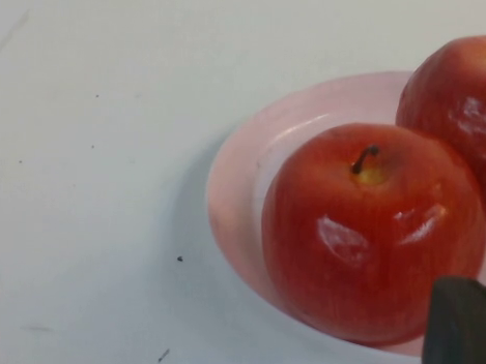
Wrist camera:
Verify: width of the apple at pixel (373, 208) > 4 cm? yes
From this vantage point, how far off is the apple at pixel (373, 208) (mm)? 201
